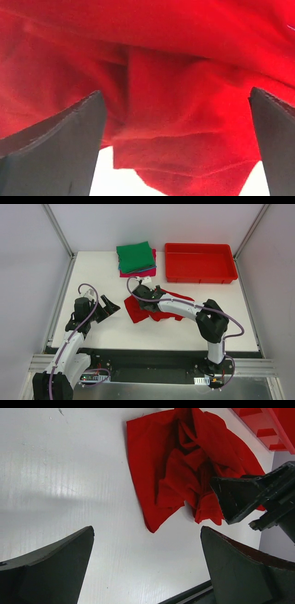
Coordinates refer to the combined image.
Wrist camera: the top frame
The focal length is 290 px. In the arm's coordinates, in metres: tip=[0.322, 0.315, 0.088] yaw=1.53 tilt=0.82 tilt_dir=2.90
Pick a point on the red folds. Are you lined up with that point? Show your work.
Red folds: at (186, 30)
Where the gripper would land, going straight down: (174, 91)
Gap right in the picture ≈ 0.005 m
Gap up in the picture ≈ 0.034 m
Picture right, in the arm's axes = (cos(yaw), sin(yaw)) = (cos(1.53), sin(1.53)) = (0.041, 0.999)
Picture up, in the arm's axes = (-sin(yaw), cos(yaw)) = (-0.999, 0.041)
Move = gap right × picture right + gap up × picture up = 0.005 × (0.041, 0.999) + 0.034 × (-0.999, 0.041) = (-0.034, 0.006) m
New position = tip + move = (0.322, 0.315) + (-0.034, 0.006) = (0.288, 0.321) m
Distance to move = √((-0.034)² + 0.006²) = 0.035 m
Lined up (within 0.02 m)? 0.035 ≥ 0.02, so no
